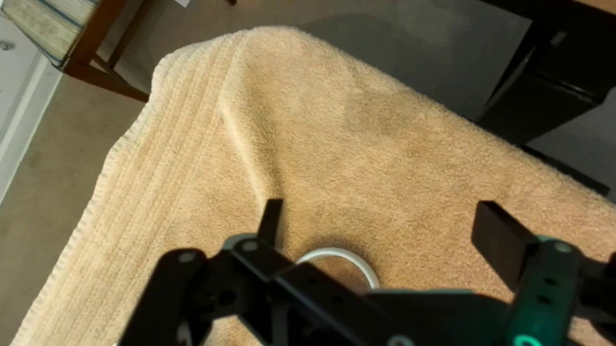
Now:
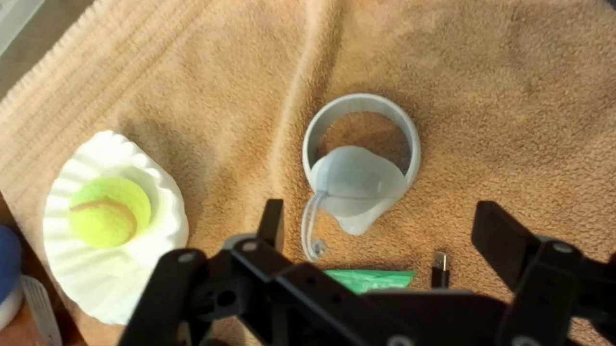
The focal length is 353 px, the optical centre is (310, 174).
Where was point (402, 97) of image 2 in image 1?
[350, 237]
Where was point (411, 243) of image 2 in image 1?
out of view
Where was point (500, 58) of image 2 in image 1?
[411, 188]
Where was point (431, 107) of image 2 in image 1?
[375, 240]
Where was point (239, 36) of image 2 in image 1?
[207, 222]
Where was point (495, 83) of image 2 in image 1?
[415, 208]
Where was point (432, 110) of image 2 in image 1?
[376, 242]
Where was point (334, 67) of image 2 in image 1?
[289, 228]
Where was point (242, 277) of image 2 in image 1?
on the gripper
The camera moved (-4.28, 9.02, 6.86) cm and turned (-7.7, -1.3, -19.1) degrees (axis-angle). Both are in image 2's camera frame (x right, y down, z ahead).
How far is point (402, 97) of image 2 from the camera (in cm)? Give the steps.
Match in image 1: (350, 237)
Lens distortion: small
With the camera's turn undone = (350, 237) rotated by (7.7, 1.3, 19.1) degrees = (343, 201)
Parallax in y = 201 - 97 = 104 px
Pixels from centre = 201 - 174 = 27 px
Depth = (focal length * move down - pixels from centre * move ahead) / parallax = (353 * 9.02 - 27 * 6.86) / 104 = (3184.06 - 185.22) / 104 = 2998.84 / 104 = 28.8 cm
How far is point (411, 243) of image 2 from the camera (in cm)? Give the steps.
Match in image 1: out of view, so can't triangulate
Depth by eye: about 28.3 cm
